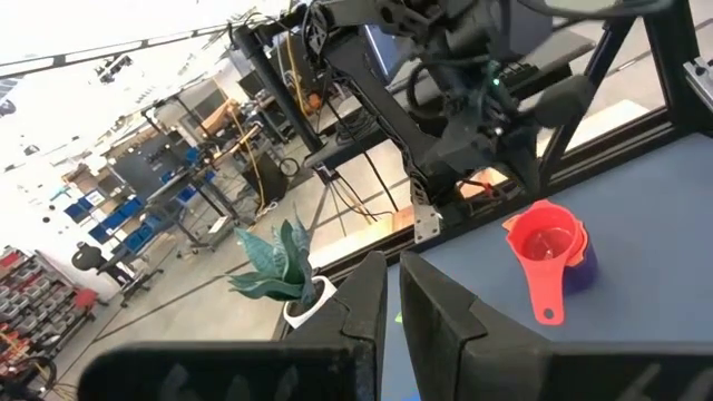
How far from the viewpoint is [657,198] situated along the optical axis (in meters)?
0.46

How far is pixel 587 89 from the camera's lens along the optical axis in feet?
1.09

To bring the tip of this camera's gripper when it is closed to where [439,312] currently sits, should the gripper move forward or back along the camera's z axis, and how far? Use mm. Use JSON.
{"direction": "back", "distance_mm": 42}

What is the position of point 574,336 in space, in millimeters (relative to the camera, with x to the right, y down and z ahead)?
(231, 143, 385)

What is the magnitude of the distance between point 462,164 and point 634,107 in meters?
0.47

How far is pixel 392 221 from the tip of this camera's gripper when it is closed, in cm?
68.8

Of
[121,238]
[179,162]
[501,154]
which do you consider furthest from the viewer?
[121,238]

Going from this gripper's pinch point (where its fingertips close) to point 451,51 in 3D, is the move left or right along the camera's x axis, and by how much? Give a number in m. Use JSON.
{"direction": "right", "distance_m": 0.076}

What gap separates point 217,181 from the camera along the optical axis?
4750 mm

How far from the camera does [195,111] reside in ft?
15.33

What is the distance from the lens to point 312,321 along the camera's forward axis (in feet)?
0.21

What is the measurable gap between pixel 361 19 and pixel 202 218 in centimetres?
505.0

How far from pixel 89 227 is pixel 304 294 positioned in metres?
5.35

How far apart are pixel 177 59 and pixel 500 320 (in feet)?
17.74

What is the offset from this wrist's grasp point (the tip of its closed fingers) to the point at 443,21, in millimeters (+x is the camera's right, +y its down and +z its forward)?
(68, -189, 224)

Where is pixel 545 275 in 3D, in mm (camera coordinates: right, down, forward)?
(211, 81, 407)

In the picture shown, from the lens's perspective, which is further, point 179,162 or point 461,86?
point 179,162

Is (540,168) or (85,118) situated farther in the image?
(85,118)

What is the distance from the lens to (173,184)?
4329mm

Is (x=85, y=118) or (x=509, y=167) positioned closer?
(x=509, y=167)

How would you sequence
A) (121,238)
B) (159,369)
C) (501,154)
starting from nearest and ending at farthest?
(159,369) → (501,154) → (121,238)

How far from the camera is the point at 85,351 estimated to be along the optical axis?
4223 mm

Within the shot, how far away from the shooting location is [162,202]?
4.35m

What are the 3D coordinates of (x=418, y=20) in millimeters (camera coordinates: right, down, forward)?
(56, -174, 341)

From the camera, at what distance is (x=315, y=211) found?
143.21 inches

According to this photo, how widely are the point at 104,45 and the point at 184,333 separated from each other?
113.04 inches

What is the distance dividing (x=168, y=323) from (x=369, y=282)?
4.12 m
